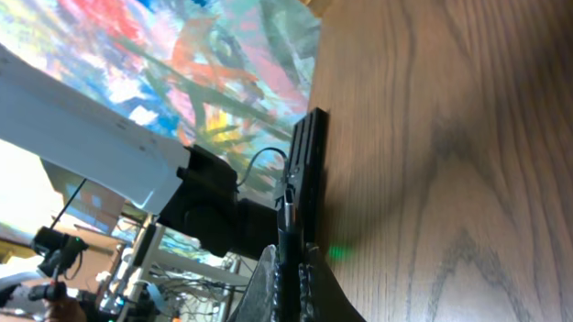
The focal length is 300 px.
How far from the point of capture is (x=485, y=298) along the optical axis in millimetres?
177

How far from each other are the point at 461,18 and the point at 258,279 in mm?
328

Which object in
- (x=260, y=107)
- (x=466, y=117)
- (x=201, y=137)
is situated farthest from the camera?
(x=201, y=137)

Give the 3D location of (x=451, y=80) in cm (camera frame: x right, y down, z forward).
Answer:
(15.0, -7.4, 27.1)

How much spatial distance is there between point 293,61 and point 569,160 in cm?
73.4

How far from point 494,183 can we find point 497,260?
0.051 m

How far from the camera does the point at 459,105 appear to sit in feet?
0.827

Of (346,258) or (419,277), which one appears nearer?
(419,277)

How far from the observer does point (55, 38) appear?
2.997ft

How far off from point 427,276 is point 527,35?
0.197 m

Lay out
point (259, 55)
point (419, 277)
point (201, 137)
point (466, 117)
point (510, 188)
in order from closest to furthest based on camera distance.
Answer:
point (510, 188) → point (419, 277) → point (466, 117) → point (259, 55) → point (201, 137)

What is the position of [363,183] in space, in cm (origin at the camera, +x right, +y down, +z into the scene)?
(8.1, 2.4, 31.5)

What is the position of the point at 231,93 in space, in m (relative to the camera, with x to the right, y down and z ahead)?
(-0.181, -0.224, 0.979)

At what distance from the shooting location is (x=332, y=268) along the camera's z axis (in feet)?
0.985

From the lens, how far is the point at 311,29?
0.748 meters

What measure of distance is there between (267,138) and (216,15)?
19.13 inches

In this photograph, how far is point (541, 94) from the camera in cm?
20.0

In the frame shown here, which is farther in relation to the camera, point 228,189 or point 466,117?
point 228,189

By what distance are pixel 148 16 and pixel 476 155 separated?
2.835 ft

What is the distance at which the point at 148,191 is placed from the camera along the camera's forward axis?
262 millimetres

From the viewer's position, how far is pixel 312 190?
1.217ft

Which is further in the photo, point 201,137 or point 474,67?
point 201,137

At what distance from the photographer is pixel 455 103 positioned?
0.257 m
